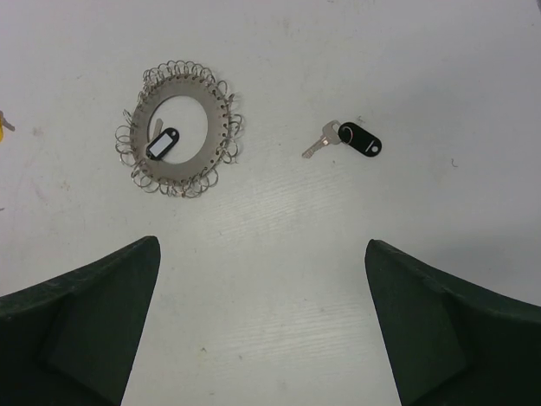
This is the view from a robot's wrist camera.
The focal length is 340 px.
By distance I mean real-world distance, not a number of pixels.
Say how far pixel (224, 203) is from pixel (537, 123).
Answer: Somewhere around 32.2 centimetres.
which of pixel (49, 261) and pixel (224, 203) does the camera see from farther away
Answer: Pixel (49, 261) is farther.
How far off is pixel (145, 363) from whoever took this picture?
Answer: Roughly 41.8 centimetres from the viewpoint.
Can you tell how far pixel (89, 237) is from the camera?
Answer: 45.1 centimetres, roughly.
